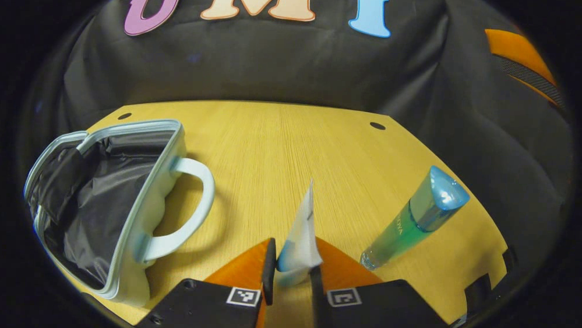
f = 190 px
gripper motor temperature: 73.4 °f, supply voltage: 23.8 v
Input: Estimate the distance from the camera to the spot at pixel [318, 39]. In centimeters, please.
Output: approx. 44.9 centimetres
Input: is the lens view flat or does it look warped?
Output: warped, like a fisheye lens
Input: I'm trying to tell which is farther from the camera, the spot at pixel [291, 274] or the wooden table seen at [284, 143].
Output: the wooden table seen at [284, 143]
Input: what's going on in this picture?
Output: a gripper is holding a small, thin whitish item over a wooden table, with an open light blue case with a handle on the left and a bluish-green bottle on the right.
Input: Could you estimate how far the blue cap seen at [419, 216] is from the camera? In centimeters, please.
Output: approx. 10.3 centimetres
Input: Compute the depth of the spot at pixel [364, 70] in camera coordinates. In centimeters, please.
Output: approx. 52.9 centimetres
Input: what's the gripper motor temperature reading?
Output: 73.4 °f
